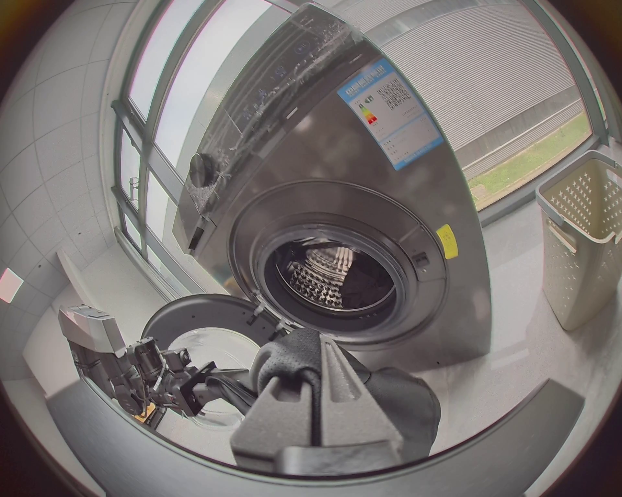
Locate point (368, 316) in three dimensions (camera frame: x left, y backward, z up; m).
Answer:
(-0.151, -0.411, -0.181)

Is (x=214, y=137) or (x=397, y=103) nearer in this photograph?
(x=397, y=103)

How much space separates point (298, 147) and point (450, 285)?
1.026 ft

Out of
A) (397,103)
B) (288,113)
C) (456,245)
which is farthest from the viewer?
(456,245)

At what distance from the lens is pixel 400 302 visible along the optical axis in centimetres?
28.7

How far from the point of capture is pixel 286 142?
7.40 inches

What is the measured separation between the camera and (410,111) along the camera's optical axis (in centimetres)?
12.9

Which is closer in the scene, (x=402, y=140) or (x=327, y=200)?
(x=402, y=140)

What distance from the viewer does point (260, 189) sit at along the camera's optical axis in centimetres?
24.1

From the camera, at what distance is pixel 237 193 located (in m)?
0.254

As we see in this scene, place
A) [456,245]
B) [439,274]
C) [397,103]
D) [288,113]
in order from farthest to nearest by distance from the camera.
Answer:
[439,274] > [456,245] > [288,113] > [397,103]

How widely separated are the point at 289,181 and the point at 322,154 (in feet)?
0.195

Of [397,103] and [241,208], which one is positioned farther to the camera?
[241,208]

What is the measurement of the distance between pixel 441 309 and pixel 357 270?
0.247 meters

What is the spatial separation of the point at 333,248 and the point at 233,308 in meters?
0.412

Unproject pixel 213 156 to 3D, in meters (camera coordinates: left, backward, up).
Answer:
(0.156, -0.226, 0.147)

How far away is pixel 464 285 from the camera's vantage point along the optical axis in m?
0.217

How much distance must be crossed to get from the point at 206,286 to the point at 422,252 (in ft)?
8.465

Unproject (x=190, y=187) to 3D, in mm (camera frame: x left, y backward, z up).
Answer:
(246, -286, 123)

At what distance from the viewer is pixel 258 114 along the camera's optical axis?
16.9 cm

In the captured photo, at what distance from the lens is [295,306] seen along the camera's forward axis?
0.453m

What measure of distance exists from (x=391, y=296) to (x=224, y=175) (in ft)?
1.390

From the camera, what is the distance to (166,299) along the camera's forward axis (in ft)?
8.539
